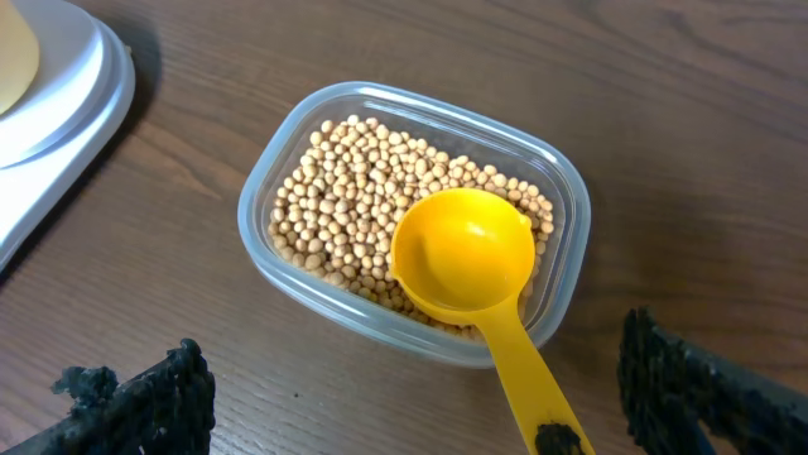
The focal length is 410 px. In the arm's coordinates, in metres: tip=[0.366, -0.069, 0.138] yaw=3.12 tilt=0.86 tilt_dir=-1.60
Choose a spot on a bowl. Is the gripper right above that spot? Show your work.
Bowl: at (463, 133)
Spot straight below the gripper: (397, 397)
Error right in the image ≈ 0.033 m
Error up in the image ≈ 0.129 m
Image right, in the arm's axes = (cos(yaw), sin(yaw)) = (cos(3.12), sin(3.12)) = (-1.000, 0.022)
Image up, in the arm's axes = (-sin(yaw), cos(yaw)) = (-0.022, -1.000)
Move = error right * image right + error up * image up = 0.033 * (-1.000, 0.022) + 0.129 * (-0.022, -1.000) = (-0.036, -0.128) m
Goal = tip + move = (0.366, -0.069) + (-0.036, -0.128) = (0.330, -0.197) m
Distance to move = sqrt((-0.036)^2 + (-0.128)^2) = 0.133 m
Lined up (within 0.02 m)? 0.133 >= 0.02, so no
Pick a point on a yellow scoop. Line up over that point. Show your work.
Yellow scoop: at (463, 248)
Spot straight below the gripper: (397, 397)
Error right in the image ≈ 0.033 m
Error up in the image ≈ 0.072 m
Image right, in the arm's axes = (cos(yaw), sin(yaw)) = (cos(3.12), sin(3.12)) = (-1.000, 0.022)
Image up, in the arm's axes = (-sin(yaw), cos(yaw)) = (-0.022, -1.000)
Move = error right * image right + error up * image up = 0.033 * (-1.000, 0.022) + 0.072 * (-0.022, -1.000) = (-0.035, -0.071) m
Goal = tip + move = (0.366, -0.069) + (-0.035, -0.071) = (0.331, -0.140) m
Distance to move = sqrt((-0.035)^2 + (-0.071)^2) = 0.079 m
Lined up already (within 0.02 m)? 0.079 >= 0.02, so no
